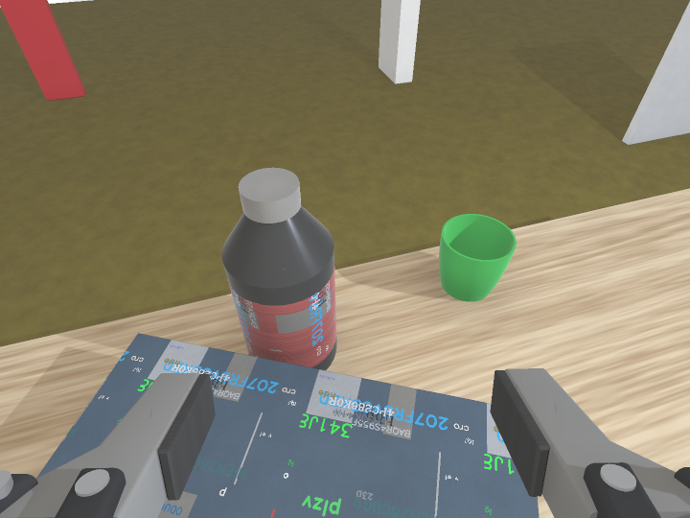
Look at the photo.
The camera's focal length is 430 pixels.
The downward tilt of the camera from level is 44°.
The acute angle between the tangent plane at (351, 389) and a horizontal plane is 0°.
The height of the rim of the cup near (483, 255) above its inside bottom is 4.7 cm.
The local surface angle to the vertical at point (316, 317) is 0°.
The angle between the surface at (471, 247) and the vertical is 9°.
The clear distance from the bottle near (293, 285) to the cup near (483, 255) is 9.1 cm.
